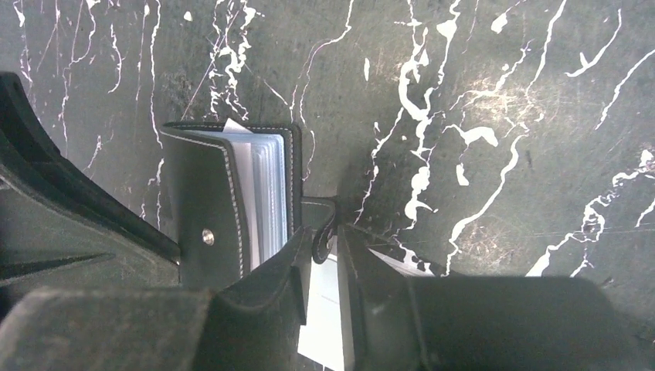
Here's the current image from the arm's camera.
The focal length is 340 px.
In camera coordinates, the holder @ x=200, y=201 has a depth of 163 mm.
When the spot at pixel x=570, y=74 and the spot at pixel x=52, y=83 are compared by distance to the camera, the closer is the spot at pixel x=570, y=74.
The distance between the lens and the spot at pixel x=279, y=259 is 100 mm.
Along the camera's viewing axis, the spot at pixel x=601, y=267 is 158 mm out.
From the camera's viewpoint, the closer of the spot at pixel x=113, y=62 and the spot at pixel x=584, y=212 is the spot at pixel x=584, y=212.
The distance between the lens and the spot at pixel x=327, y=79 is 169 mm.
